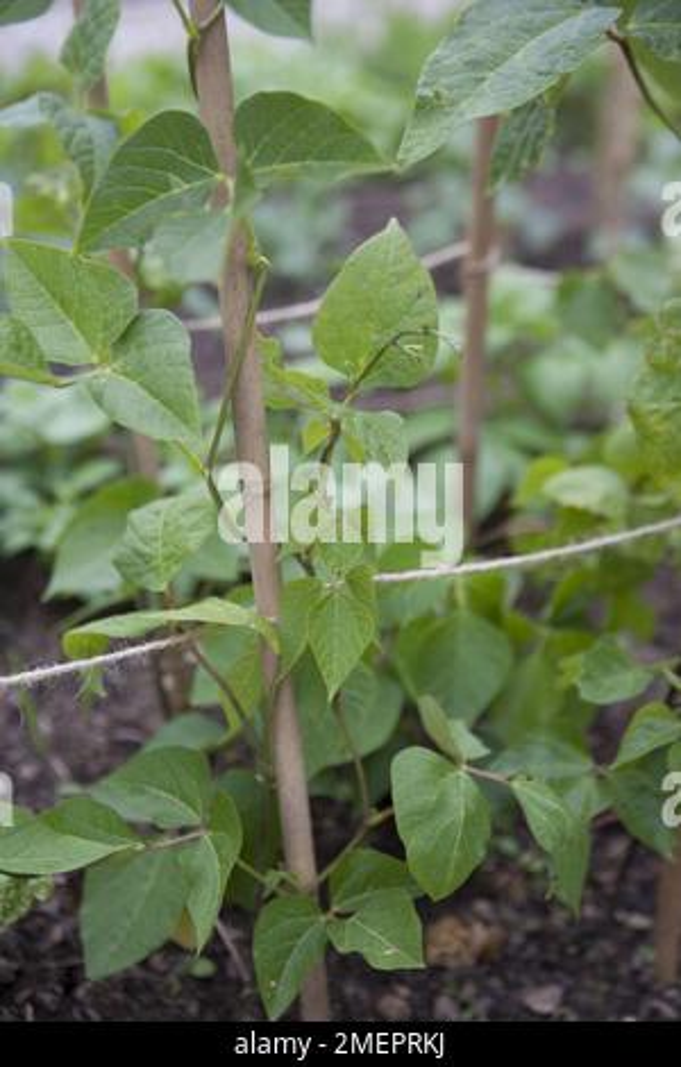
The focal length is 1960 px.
If you stretched a string from the white string located at [316, 305] straight to the vertical bamboo cane located at [477, 314], how long would it be? Answer: 0.198 meters
Who's farther from the camera here, the vertical bamboo cane located at [477, 314] or the broad green leaf located at [162, 620]? Answer: The vertical bamboo cane
Would you say point [146, 355] or the white string located at [316, 305] is farther from the camera? Answer: The white string located at [316, 305]
What's the camera's distance to point [148, 377]? Answer: 0.926 meters
Any idea how far point [323, 530] is from the broad green leaf located at [162, 620]? Answer: 0.094 meters
For this image, determine the depth of point [532, 679]. Answer: 1.220 meters
depth of point [323, 530] Answer: 0.965 meters
Estimate the distance that separates point [146, 355] and point [148, 377]. Answer: 0.011 meters
